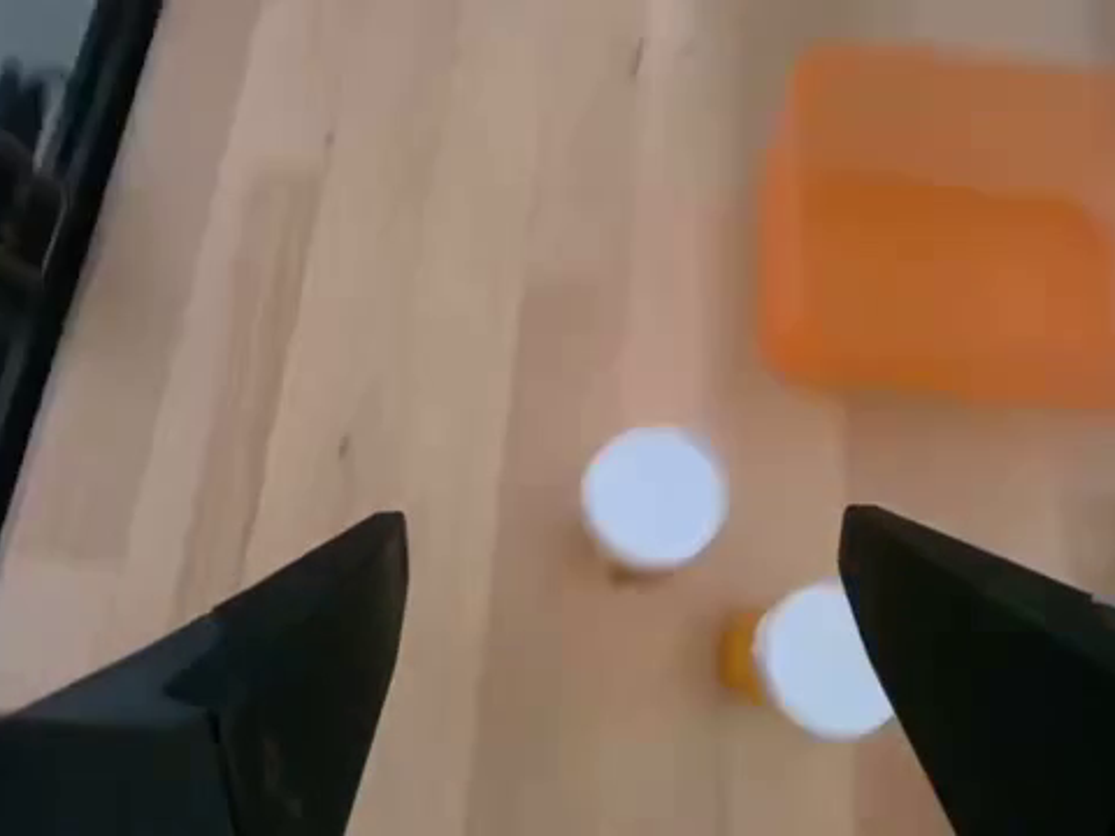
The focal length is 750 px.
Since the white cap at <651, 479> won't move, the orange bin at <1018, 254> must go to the left in the image to meet it.
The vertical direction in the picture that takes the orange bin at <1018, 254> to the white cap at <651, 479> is down.
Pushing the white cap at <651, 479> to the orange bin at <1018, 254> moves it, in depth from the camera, farther
